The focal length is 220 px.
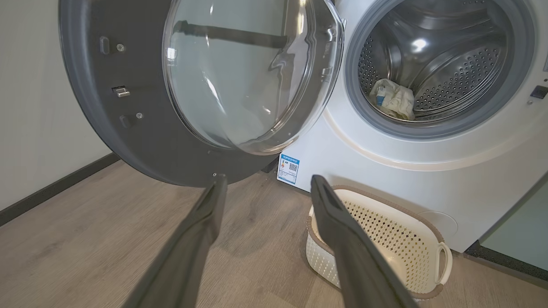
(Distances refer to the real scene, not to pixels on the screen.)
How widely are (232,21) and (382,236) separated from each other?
65.7 centimetres

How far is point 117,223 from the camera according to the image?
70.4cm

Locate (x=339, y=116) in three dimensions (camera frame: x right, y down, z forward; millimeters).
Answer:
(177, -101, 596)

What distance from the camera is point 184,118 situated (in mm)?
299

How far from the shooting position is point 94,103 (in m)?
0.22

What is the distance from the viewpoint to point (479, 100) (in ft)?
1.49

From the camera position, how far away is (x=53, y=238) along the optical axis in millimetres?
648

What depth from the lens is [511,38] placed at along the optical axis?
369 mm

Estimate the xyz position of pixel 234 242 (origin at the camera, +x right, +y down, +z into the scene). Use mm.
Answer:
(-119, 266, 660)

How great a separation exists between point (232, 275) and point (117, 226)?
1.386 feet

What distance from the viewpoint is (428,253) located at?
0.53m

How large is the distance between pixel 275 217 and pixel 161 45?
24.18 inches

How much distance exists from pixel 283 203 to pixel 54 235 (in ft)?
2.44

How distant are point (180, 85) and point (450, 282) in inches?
31.39

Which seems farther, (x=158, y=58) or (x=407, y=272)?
(x=407, y=272)

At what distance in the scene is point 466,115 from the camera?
1.539 feet

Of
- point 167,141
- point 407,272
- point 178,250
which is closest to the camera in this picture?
point 178,250

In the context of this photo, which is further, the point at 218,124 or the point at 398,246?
the point at 398,246

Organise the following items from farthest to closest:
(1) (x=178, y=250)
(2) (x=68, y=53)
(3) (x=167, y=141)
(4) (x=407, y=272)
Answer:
(4) (x=407, y=272)
(3) (x=167, y=141)
(2) (x=68, y=53)
(1) (x=178, y=250)

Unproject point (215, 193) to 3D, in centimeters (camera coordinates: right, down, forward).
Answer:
(-2.5, 1.7, 9.2)

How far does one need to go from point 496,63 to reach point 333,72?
0.35 metres

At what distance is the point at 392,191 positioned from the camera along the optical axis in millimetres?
625

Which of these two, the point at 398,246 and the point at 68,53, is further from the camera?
the point at 398,246
